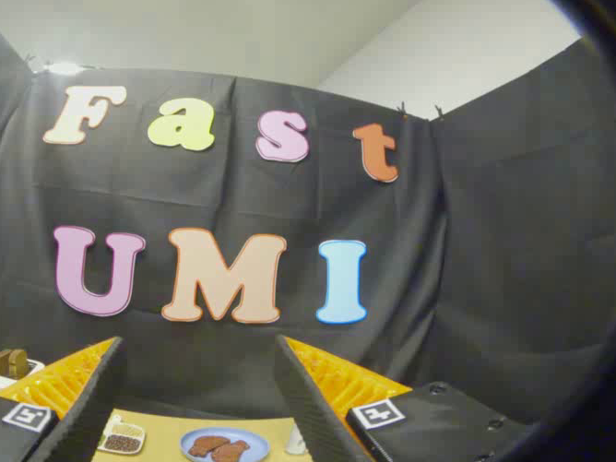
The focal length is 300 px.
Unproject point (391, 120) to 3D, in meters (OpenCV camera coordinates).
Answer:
(0.424, -0.563, 1.287)

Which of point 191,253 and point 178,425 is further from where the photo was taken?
point 191,253

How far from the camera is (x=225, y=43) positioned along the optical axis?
1.993 metres

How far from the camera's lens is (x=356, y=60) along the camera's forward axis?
226.4 cm

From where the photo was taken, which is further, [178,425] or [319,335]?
[319,335]

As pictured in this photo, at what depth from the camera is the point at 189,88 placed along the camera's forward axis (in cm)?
106.2

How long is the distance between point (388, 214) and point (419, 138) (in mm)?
470

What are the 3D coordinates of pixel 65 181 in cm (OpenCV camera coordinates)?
(-81.8, -20.2, 77.8)

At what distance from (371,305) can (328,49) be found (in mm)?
2387

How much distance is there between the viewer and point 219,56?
2.133 metres

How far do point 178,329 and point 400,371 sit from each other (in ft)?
2.591

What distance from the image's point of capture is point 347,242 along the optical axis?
104.0 centimetres

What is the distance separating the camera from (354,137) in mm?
1197

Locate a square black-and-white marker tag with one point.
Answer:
(28, 417)

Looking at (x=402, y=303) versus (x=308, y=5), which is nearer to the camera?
(x=402, y=303)

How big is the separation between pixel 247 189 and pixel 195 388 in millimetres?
772

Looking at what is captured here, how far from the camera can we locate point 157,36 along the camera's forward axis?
1729 millimetres

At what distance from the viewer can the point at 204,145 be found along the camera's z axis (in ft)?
3.267
